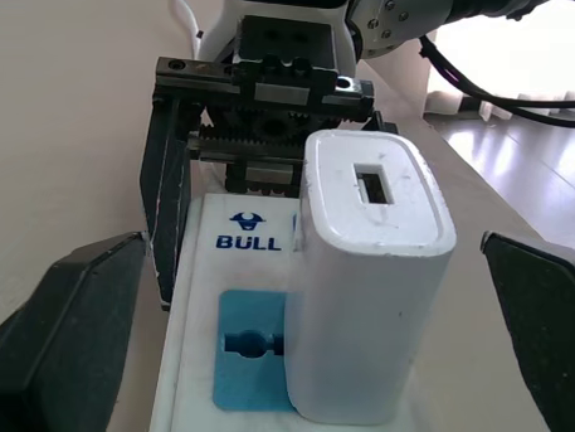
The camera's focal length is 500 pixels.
1. Can you tell how far the charger is from the camera? Answer in inches. Digits only.
3.4
2. I want to know how far pixel x=195, y=145 is from the camera. Answer in inches. Digits only.
7.1
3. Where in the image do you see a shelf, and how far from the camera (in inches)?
not in this picture
4. Distance of pixel x=380, y=165 from the lens? Answer in inches. Digits only.
4.1
